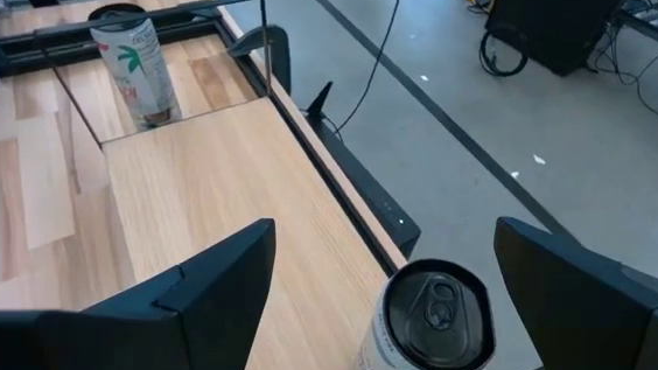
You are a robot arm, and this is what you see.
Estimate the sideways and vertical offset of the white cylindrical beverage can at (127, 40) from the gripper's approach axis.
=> Left 23.7 cm, up 4.2 cm
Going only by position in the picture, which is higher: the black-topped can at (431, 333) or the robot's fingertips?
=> The robot's fingertips
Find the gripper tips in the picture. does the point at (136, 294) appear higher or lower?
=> Lower
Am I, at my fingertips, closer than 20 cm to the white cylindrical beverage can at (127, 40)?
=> Nope
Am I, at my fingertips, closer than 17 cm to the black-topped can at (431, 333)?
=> Yep
